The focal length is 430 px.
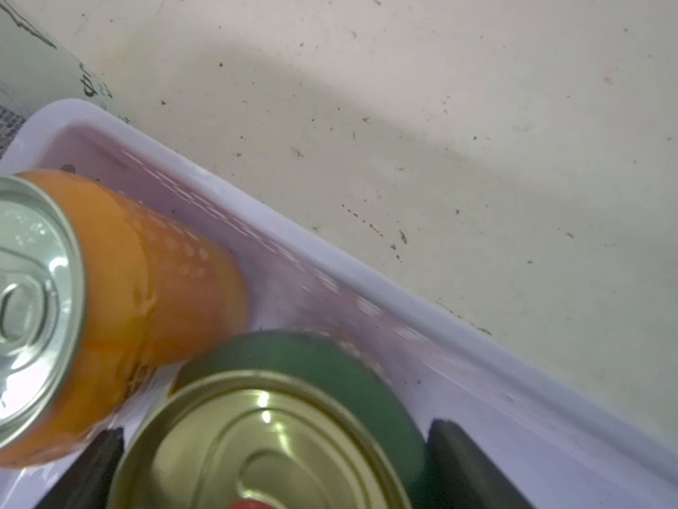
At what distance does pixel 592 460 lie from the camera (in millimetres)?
182

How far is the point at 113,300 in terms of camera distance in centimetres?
8.7

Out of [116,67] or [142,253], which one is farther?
[116,67]

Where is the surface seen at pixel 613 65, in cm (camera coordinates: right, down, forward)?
(12.0, -7.9, 20.4)

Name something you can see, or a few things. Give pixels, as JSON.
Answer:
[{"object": "lilac basket", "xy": [525, 399]}]

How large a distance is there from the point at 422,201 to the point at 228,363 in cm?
13.8

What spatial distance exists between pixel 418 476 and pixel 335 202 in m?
0.132

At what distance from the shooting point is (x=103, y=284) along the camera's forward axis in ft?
0.280

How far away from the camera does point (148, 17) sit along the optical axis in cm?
21.8

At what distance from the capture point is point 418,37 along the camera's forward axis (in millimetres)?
210

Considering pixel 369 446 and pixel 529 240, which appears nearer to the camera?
pixel 369 446

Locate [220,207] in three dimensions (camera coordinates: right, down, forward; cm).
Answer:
(-3.4, -1.2, 11.9)

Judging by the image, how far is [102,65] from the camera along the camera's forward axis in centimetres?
21.5

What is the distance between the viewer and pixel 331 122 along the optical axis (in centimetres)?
20.6

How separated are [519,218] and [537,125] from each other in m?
0.041

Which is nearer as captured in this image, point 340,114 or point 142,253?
point 142,253

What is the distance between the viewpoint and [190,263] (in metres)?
0.125

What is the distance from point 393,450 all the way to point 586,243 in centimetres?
15.1
